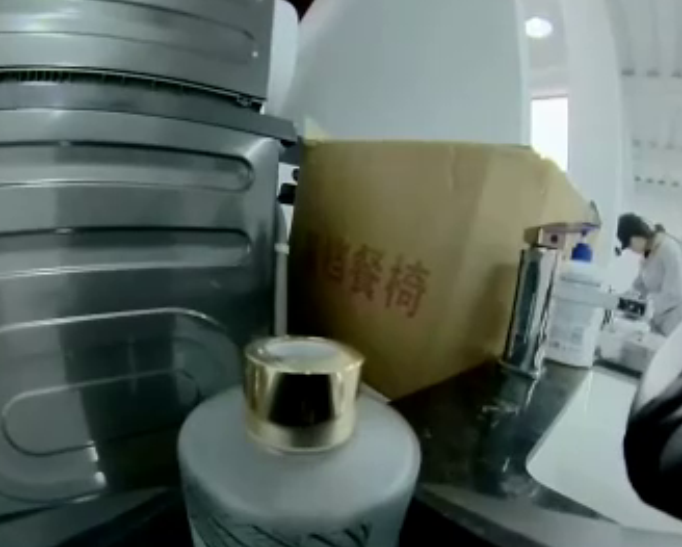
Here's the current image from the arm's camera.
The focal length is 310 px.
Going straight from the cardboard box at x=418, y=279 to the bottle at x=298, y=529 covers 464 millimetres.
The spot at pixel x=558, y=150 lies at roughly 3633 millimetres from the camera.
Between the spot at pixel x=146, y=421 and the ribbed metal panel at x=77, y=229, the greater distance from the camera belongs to the spot at pixel x=146, y=421.
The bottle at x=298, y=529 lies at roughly 45 millimetres from the camera.
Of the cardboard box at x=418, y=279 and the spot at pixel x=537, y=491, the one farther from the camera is the cardboard box at x=418, y=279.
